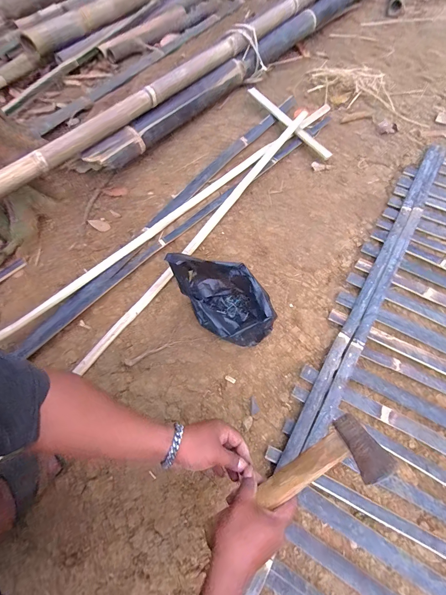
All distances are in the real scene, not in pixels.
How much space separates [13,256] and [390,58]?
155.5 centimetres

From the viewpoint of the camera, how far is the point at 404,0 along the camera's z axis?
131.0 centimetres

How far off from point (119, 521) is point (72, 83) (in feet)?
5.08

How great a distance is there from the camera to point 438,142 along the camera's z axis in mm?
908

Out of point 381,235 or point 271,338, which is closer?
point 271,338

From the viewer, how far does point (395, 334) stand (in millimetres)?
645

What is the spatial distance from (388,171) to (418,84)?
498mm

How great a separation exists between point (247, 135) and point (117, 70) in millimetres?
803

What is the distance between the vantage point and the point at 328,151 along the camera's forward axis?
2.888ft

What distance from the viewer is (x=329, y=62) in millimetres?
1123

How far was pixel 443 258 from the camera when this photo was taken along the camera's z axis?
72.8 centimetres

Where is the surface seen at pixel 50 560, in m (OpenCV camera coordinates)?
(-0.292, 0.445, 0.484)

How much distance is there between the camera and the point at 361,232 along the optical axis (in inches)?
30.79

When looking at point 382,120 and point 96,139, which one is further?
point 382,120

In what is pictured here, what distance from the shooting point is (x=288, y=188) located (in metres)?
0.85

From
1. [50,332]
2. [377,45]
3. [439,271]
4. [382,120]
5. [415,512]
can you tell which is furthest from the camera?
[377,45]

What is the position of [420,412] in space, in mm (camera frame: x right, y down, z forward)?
(397, 231, 575)

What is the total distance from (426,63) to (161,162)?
112.6cm

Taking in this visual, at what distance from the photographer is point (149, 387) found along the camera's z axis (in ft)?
1.99

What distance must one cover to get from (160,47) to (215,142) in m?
0.72

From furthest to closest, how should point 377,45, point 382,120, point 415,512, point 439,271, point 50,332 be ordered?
point 377,45
point 382,120
point 439,271
point 50,332
point 415,512

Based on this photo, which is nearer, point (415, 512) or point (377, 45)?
point (415, 512)

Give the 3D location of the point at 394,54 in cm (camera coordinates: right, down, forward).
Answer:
(69.4, -98.7, 116.2)
